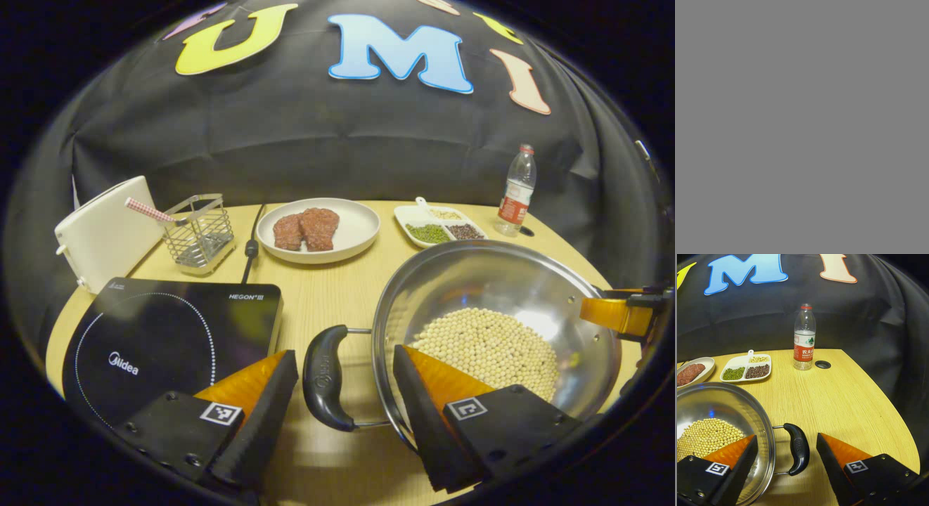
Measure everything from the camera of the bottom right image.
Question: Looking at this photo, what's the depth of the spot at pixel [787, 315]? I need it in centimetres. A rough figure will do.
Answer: 42 centimetres

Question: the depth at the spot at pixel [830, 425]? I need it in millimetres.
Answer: 229 millimetres

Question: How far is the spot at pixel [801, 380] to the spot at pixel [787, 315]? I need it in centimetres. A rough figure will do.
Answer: 30 centimetres

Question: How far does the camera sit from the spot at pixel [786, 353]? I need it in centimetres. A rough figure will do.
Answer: 49 centimetres

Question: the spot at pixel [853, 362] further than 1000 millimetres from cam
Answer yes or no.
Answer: no

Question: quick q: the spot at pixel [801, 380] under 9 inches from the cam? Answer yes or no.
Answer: no

